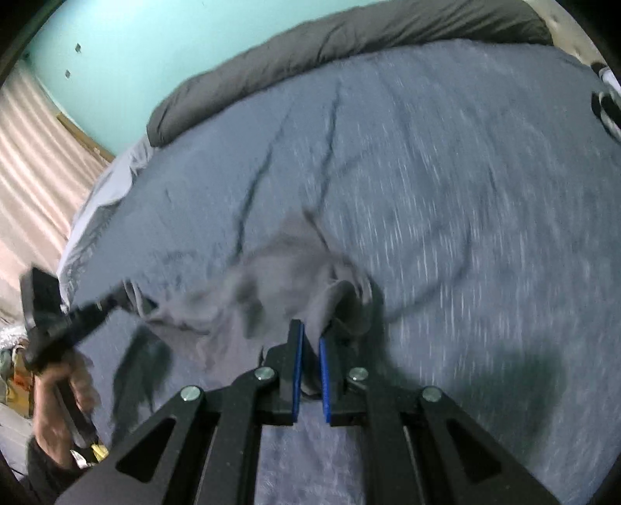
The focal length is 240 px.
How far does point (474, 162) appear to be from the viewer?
0.614 ft

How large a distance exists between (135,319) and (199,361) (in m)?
0.236

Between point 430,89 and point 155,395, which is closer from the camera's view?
point 155,395

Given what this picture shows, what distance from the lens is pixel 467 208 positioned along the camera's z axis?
0.569 feet

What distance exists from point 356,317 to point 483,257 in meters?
0.112

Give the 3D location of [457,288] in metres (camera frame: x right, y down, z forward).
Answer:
(0.108, 0.015, 0.151)

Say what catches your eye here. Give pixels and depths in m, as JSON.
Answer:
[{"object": "grey garment", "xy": [272, 272], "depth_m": 0.210}]

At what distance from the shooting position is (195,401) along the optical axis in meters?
0.061

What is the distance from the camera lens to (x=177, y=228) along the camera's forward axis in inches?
14.88

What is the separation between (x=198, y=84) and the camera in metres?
0.732

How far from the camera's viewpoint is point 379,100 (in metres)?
0.318

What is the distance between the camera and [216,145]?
0.523 metres

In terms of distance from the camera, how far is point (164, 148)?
0.917m

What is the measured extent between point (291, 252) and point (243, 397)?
164mm

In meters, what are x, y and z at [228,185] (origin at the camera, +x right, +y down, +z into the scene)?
(-0.135, -0.135, 0.364)

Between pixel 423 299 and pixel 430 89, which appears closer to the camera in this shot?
pixel 423 299

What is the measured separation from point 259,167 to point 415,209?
254 millimetres

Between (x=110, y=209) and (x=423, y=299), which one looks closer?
(x=423, y=299)
